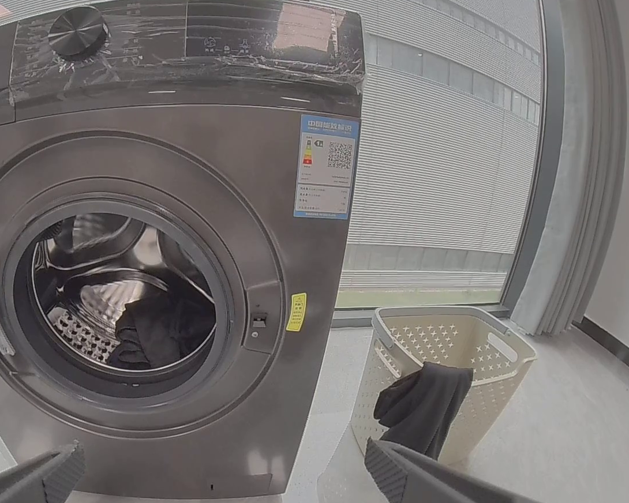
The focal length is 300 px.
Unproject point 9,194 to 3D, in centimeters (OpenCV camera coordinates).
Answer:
(-33.4, -8.2, 22.4)

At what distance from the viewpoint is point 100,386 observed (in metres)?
0.347

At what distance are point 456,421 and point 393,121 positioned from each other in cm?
108.0

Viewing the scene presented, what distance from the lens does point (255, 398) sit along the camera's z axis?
406mm

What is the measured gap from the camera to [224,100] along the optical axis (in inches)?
10.95

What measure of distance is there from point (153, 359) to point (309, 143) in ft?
1.364

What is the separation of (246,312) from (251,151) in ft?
0.637

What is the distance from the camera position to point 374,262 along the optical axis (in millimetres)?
1393

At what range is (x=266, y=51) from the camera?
272mm

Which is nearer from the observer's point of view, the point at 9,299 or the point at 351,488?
the point at 9,299

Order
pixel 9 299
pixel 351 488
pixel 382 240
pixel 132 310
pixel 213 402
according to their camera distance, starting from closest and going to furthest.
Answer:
1. pixel 9 299
2. pixel 213 402
3. pixel 132 310
4. pixel 351 488
5. pixel 382 240

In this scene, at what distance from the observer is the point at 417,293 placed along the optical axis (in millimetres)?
1541

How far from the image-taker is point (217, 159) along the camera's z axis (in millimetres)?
295

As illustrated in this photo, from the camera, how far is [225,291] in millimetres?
344

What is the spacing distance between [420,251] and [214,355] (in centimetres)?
127.8

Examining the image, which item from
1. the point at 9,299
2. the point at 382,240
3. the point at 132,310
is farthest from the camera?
the point at 382,240

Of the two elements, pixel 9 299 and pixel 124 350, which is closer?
pixel 9 299

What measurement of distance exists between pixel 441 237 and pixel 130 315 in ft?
4.603

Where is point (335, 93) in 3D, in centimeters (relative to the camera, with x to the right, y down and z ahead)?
(2.9, -16.7, 31.2)

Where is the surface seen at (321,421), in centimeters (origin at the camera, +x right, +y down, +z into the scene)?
(4.1, 47.6, 78.1)

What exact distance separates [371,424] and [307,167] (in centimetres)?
62.0

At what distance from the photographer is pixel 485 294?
5.726ft
